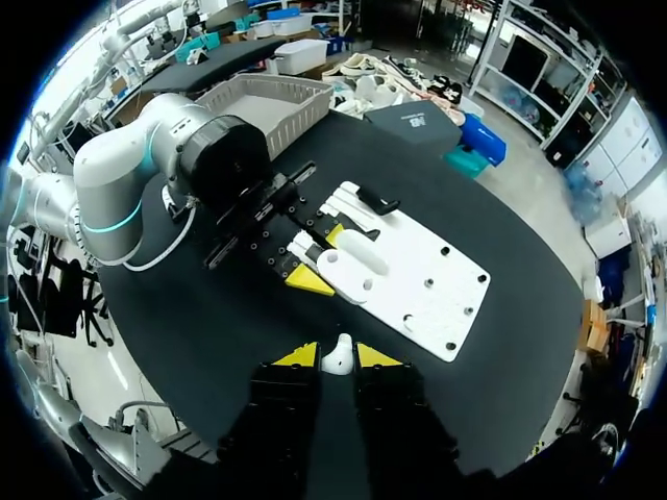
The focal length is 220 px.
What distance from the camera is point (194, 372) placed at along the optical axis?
0.263 m

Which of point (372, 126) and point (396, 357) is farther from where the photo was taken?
point (372, 126)

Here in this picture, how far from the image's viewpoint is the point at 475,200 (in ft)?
1.185

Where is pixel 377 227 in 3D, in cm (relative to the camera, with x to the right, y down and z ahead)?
(6.1, -5.2, 32.9)

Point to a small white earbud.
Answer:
(336, 364)

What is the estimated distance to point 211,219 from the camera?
1.134 feet

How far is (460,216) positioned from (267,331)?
373 millimetres

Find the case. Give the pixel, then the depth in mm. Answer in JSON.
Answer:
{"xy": [355, 255], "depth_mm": 165}

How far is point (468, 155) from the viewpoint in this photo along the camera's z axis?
0.989 m

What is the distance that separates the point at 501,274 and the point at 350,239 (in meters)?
0.323

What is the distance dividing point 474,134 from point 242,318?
1362mm

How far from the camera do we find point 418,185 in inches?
14.43

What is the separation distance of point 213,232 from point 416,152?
423 mm

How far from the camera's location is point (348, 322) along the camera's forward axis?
29.4 cm

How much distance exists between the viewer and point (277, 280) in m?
0.312

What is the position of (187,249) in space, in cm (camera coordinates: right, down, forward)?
(-27.1, -2.2, 32.7)

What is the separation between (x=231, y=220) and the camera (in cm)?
16.6

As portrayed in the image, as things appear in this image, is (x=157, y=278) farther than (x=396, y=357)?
Yes

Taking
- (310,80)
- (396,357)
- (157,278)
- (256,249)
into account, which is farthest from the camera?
(310,80)
